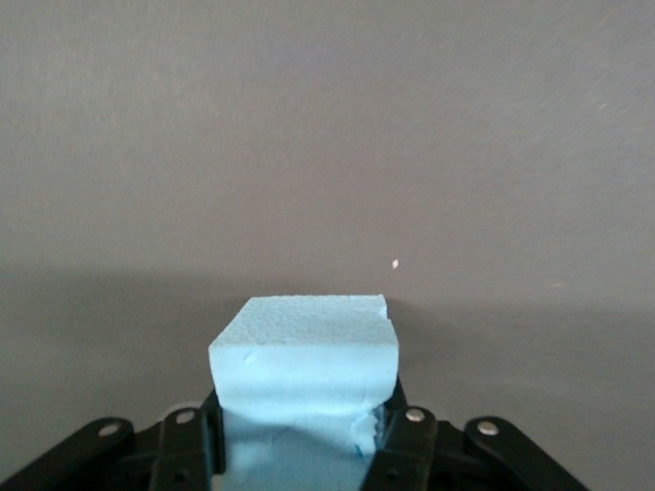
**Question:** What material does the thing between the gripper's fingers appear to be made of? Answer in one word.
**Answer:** Foam

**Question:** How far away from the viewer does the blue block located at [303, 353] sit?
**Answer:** 121 millimeters

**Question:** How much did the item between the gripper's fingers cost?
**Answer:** The photo can't show what it cost, so I can't tell.

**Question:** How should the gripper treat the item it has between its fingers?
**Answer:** Grip gently to avoid denting it.

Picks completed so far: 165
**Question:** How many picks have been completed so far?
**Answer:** So far, 165 picks have been completed.

